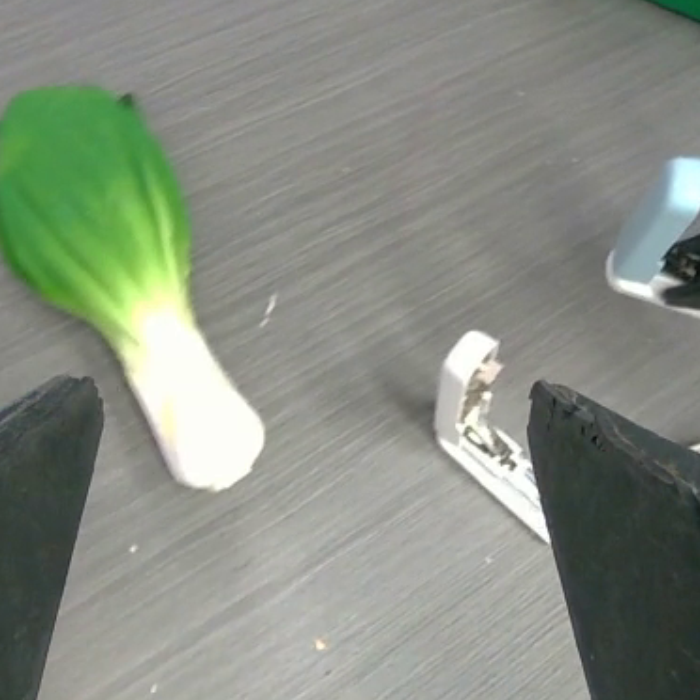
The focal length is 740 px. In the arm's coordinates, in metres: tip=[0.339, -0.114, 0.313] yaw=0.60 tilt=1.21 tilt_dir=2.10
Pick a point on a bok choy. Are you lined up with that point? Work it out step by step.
Bok choy: at (87, 206)
Spot straight below the gripper: (226, 498)
Gap right in the picture: about -0.083 m
Gap up in the picture: about 0.145 m
Picture right, in the arm's axes = (cos(yaw), sin(yaw)) = (cos(0.60), sin(0.60)) = (0.825, 0.565)
Picture up, in the arm's axes = (-sin(yaw), cos(yaw)) = (-0.565, 0.825)
Move = gap right * picture right + gap up * picture up = -0.083 * (0.825, 0.565) + 0.145 * (-0.565, 0.825) = (-0.150, 0.073) m
New position = tip + move = (0.339, -0.114) + (-0.150, 0.073) = (0.189, -0.041) m
Distance to move = sqrt((-0.150)^2 + 0.073^2) = 0.167 m
Lined up (within 0.02 m)? 0.167 >= 0.02, so no
